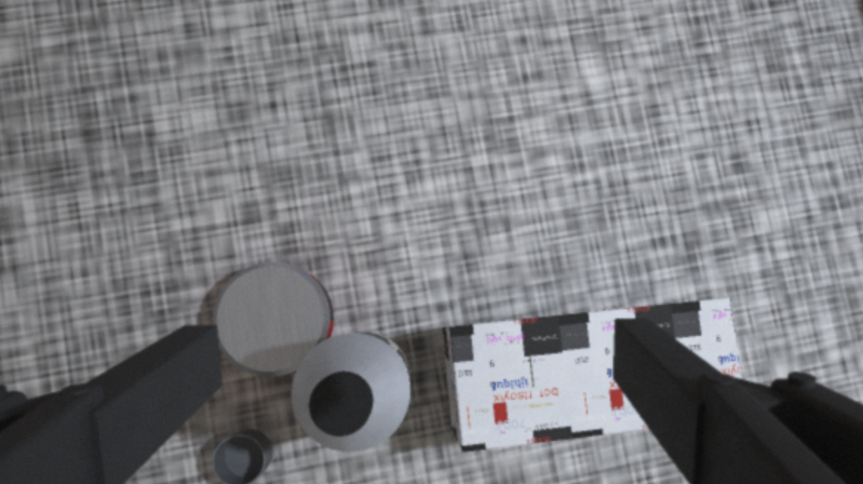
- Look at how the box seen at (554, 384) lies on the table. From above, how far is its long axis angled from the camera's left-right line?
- 6 degrees
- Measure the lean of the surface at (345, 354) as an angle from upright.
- 28 degrees
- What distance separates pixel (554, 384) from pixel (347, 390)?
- 6.5 in
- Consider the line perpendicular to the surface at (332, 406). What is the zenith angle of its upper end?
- 0 degrees
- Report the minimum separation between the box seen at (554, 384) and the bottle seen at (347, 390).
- 1.2 in
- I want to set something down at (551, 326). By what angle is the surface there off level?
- 0 degrees
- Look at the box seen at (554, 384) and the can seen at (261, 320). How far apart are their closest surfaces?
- 3.4 in
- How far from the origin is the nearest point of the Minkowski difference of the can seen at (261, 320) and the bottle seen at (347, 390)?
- 0.2 in
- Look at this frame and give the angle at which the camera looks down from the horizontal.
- 82 degrees
